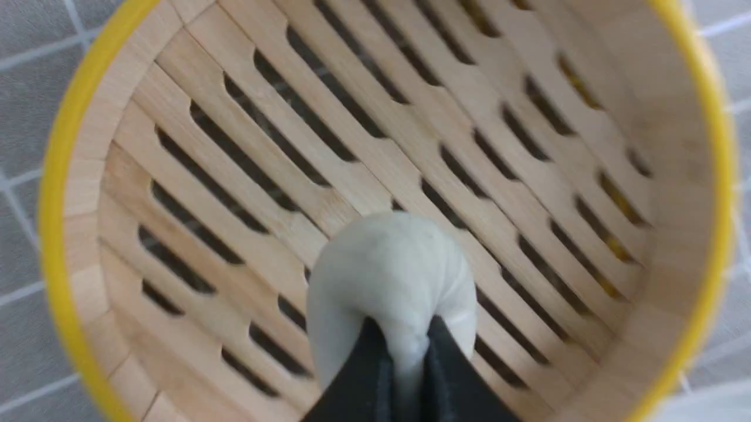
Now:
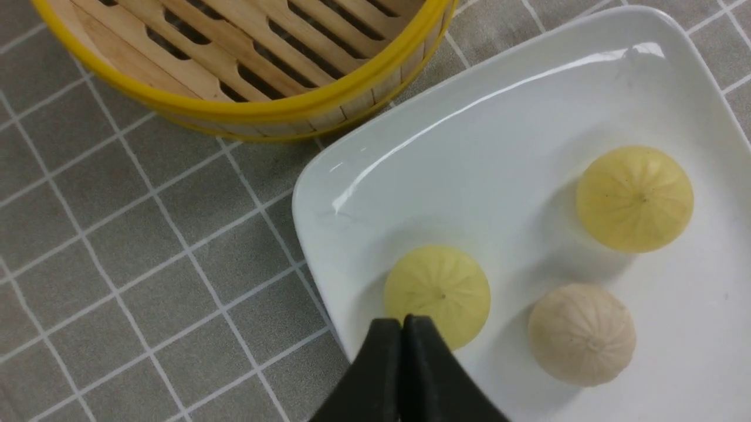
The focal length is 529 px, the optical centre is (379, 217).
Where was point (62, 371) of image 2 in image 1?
out of view
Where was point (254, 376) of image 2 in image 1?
out of view
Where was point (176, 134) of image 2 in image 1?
out of view
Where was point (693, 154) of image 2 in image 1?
out of view
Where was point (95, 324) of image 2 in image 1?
out of view
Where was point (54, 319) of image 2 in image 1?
out of view
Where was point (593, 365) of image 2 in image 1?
out of view
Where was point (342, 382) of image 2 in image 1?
on the gripper
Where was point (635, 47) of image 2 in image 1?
out of view
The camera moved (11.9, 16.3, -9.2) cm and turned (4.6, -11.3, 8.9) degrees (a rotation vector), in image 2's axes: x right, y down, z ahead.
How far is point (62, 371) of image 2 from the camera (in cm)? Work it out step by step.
Same point in image 1: out of view, so can't triangulate
Depth ≈ 30.4 cm
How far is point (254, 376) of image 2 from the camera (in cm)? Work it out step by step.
Same point in image 1: out of view, so can't triangulate
Depth ≈ 30.2 cm
